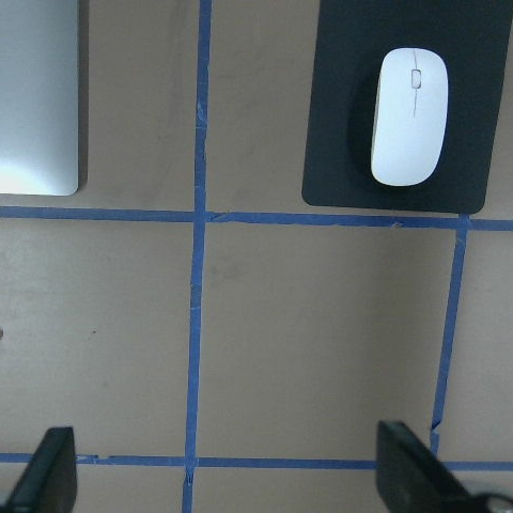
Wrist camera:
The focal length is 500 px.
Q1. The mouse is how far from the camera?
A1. about 40.7cm

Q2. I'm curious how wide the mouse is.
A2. about 6.0cm

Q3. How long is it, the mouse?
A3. about 11.1cm

